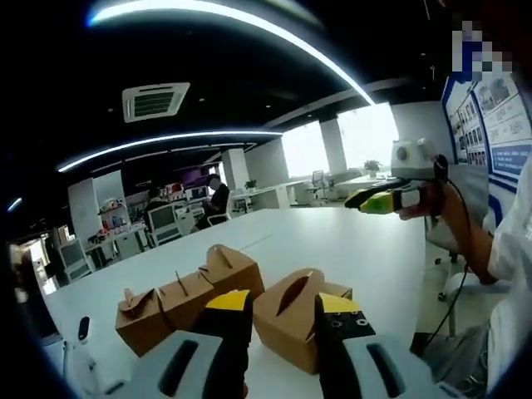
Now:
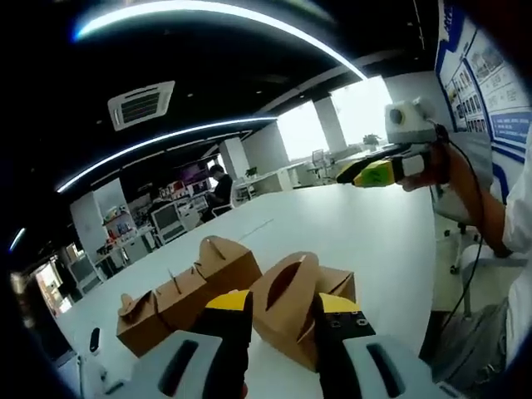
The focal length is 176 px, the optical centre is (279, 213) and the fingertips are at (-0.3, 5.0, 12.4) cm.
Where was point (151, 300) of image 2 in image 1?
[155, 298]
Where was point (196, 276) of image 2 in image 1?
[203, 280]
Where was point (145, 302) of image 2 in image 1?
[149, 300]
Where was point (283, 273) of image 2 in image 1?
[293, 285]
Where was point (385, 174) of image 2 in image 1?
[385, 203]
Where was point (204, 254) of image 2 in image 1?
[212, 261]
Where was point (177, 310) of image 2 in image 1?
[182, 311]
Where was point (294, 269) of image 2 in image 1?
[303, 283]
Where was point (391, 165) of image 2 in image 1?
[392, 196]
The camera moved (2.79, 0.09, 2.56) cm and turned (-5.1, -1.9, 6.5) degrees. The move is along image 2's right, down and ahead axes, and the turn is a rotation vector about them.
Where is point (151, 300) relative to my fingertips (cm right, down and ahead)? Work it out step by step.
Same point in image 1: (155, 298)
Lens distortion: too large to triangulate
Depth by eye: about 20.8 cm
Right of the camera: about -21.2 cm
Down from the camera: about 14.4 cm
From the fingertips = (right, down, depth) - fingertips = (-21.2, 14.4, 20.8) - (-0.3, 5.0, 12.4) = (-20.9, 9.4, 8.4) cm
Between the fingers? no
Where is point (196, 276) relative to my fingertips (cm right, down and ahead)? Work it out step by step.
Same point in image 1: (203, 280)
Lens distortion: too large to triangulate
Depth by eye: about 25.7 cm
Right of the camera: about -13.8 cm
Down from the camera: about 10.4 cm
From the fingertips = (right, down, depth) - fingertips = (-13.8, 10.4, 25.7) - (-0.3, 5.0, 12.4) = (-13.5, 5.4, 13.3) cm
Between the fingers? no
